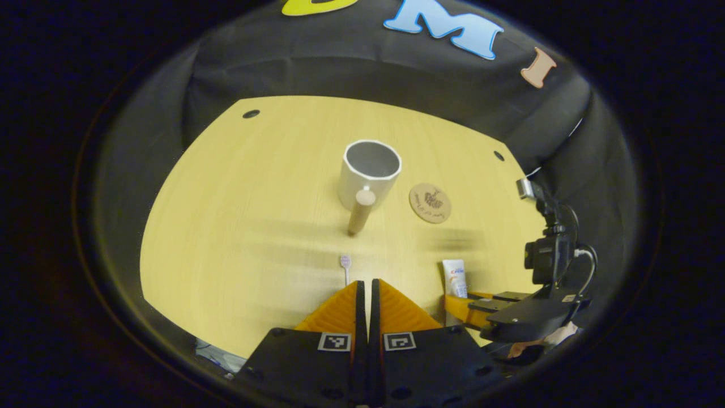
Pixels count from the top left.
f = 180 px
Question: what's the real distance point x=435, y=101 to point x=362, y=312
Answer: about 73.5 cm

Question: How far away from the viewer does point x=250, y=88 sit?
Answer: about 46.6 cm

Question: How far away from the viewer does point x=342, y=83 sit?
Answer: about 49.6 cm

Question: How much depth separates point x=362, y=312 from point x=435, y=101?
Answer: about 43.5 cm

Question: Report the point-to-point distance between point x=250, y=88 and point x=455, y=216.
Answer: about 87.4 cm

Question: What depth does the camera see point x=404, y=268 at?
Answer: about 27.7 cm

